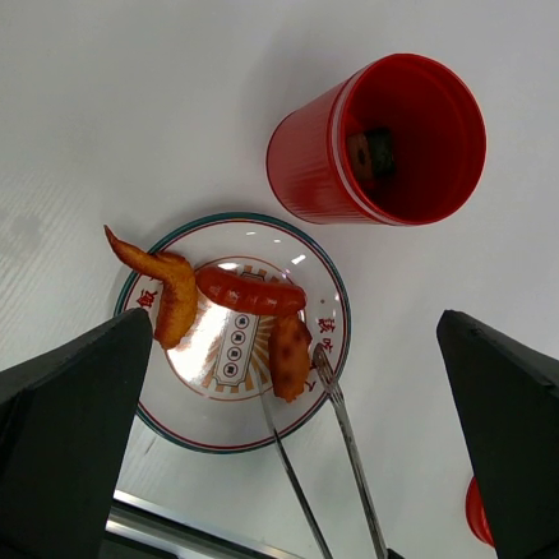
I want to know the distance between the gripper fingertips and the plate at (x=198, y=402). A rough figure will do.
Around 30 cm to the plate at (x=198, y=402).

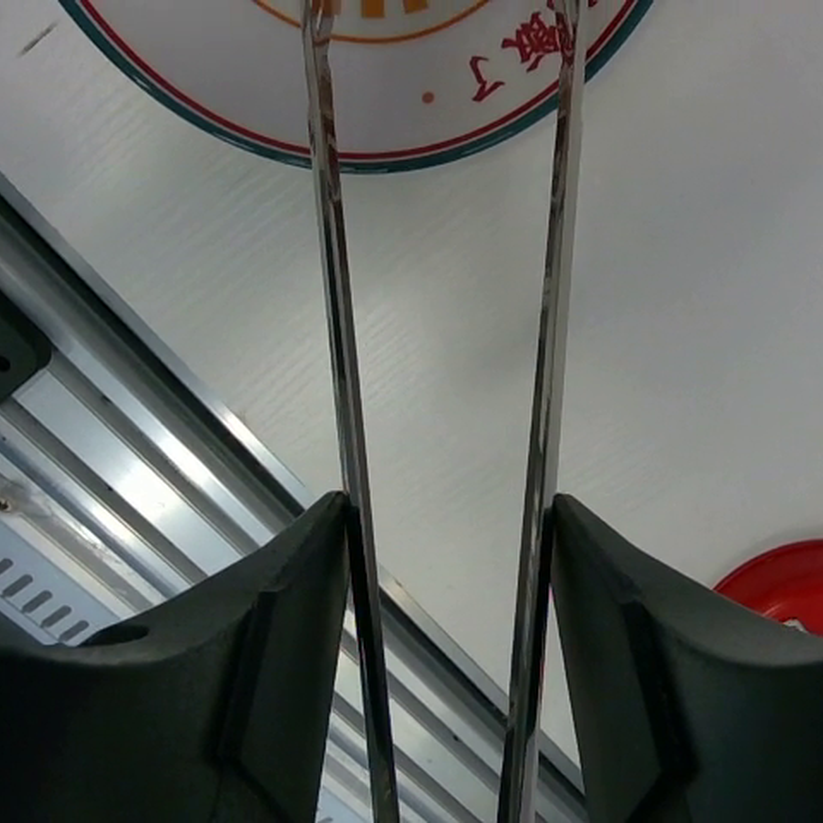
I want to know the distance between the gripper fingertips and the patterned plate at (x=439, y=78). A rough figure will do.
Around 14 cm to the patterned plate at (x=439, y=78).

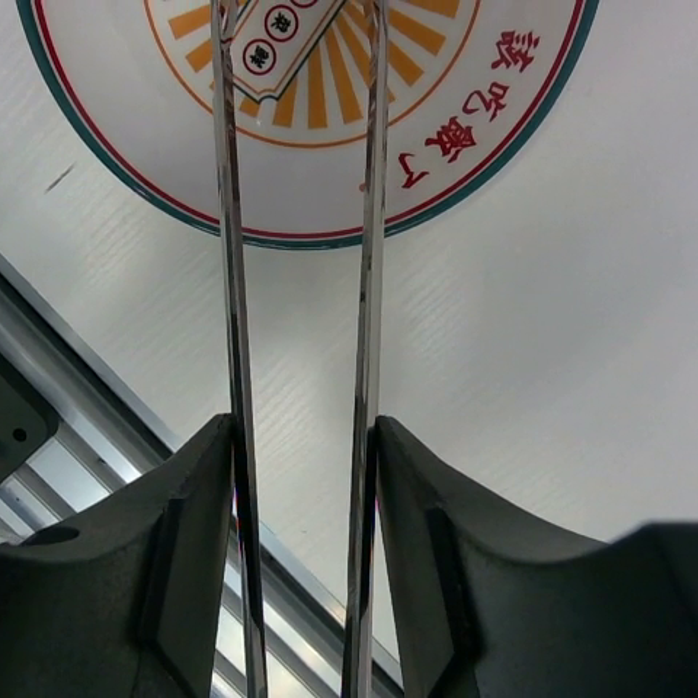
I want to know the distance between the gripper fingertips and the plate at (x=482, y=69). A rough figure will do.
Around 15 cm to the plate at (x=482, y=69).

